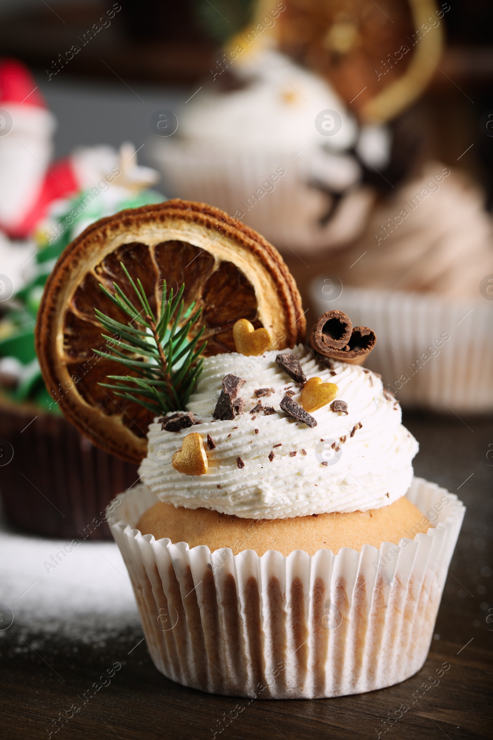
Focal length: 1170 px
Question: What is the depth value of the cupcake @ (247,463)?
Answer: The camera is 21.5 cm from the cupcake @ (247,463).

Question: Tell me how far it is between the white paper cupcake liner @ (289,608) and the cupcake @ (247,463).
Answer: ~2.8 cm

Question: What's the distance from my viewpoint to the pine sprig?
Answer: Approximately 22.7 cm.

Question: Estimate, in the real 3D scene, the distance from the dried orange slice @ (155,259) to pixel (251,270).
Answer: About 1.9 cm, straight-line.

Question: I need to know if the white paper cupcake liner @ (289,608) is closer than 10 cm to the camera. Answer yes or no.
Answer: no

Question: Find out if the dried orange slice @ (155,259) is farther than 9 cm from the camera
Answer yes or no.
Answer: yes

Question: Checking: how far is pixel (414,580) from my camera right now?
Answer: That's 22.1 cm.

Question: camera to pixel (251,270) distance pls
Answer: It's roughly 23.0 cm from the lens.

